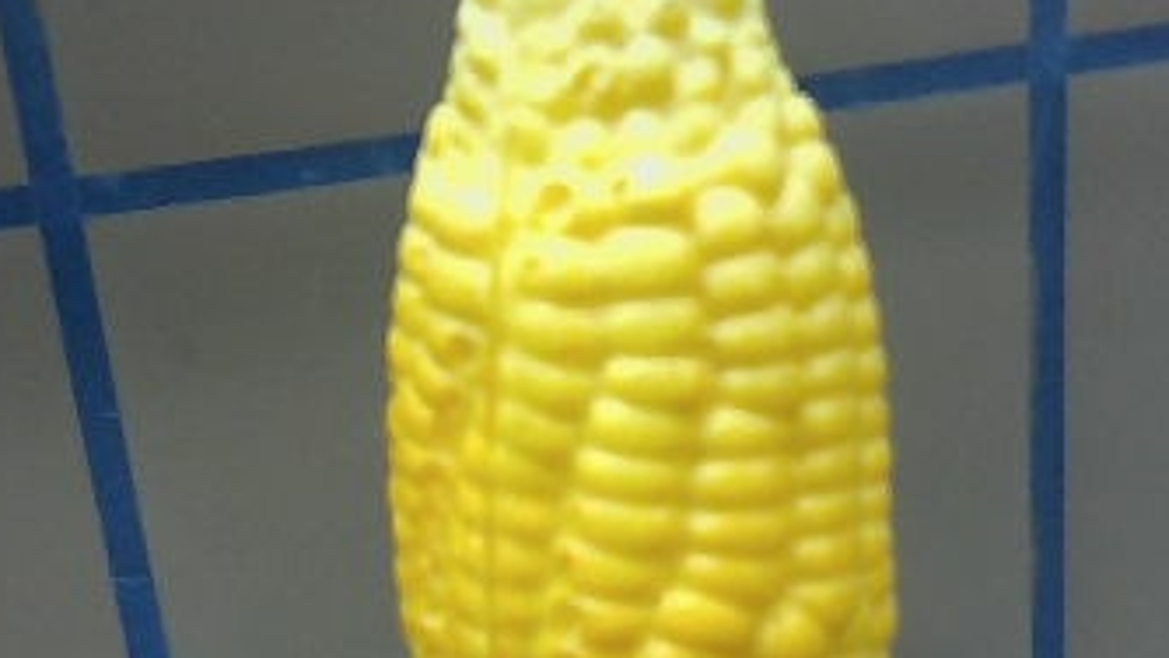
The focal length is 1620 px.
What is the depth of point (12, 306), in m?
0.375
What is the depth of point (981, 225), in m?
0.403
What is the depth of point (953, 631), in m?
0.438
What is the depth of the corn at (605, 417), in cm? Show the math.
Real size ≈ 4.1 cm
Edges: (390, 426), (884, 407)
Size in pixels = √((884 − 390)² + (426 − 407)²) = 494 px
Distance from the camera = focal length × real size / size in pixels = 1620 × 4.1 / 494 = 13.4 cm
